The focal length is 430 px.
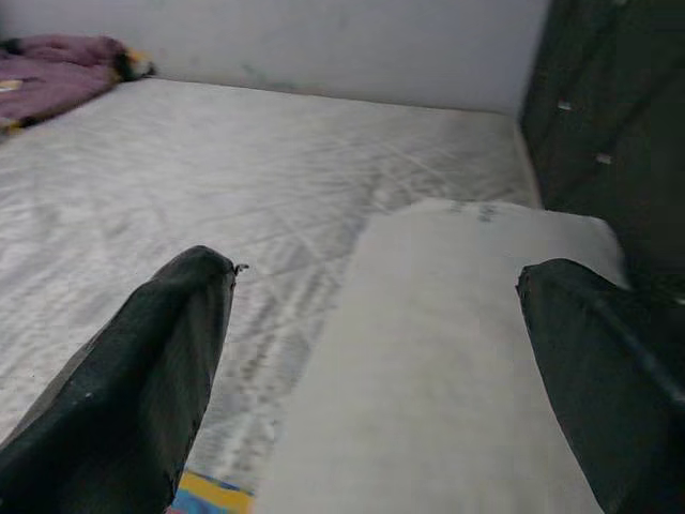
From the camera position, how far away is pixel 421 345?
1.186 ft

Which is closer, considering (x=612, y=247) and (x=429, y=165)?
(x=612, y=247)

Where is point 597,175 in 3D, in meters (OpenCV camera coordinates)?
(0.355, -0.109, 0.604)

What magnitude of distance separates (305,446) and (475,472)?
0.130 metres

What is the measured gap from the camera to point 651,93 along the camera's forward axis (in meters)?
0.491

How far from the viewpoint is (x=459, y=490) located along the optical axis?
10.35 inches

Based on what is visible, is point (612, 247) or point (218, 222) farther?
point (218, 222)

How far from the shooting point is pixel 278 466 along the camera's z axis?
342 millimetres

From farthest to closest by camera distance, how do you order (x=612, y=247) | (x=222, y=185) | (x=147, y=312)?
(x=222, y=185), (x=612, y=247), (x=147, y=312)

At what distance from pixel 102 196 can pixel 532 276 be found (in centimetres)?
92.0

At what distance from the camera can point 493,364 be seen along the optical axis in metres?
0.329

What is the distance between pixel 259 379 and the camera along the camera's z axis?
52.0 centimetres

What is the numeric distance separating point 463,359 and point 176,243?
551 millimetres

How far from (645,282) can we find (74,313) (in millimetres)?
695

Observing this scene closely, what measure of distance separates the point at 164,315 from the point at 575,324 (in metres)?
0.072

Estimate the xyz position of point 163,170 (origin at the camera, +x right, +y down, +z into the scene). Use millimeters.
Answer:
(-388, -178, 940)

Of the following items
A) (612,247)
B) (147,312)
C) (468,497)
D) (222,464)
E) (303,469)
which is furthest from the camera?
(612,247)

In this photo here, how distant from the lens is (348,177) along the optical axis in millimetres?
936

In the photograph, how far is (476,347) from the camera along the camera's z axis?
13.59 inches

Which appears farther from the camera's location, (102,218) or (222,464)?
(102,218)

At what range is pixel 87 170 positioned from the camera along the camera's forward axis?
937 millimetres

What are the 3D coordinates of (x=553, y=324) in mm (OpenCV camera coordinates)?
(43, 15, 89)

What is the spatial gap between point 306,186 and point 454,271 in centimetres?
52.0
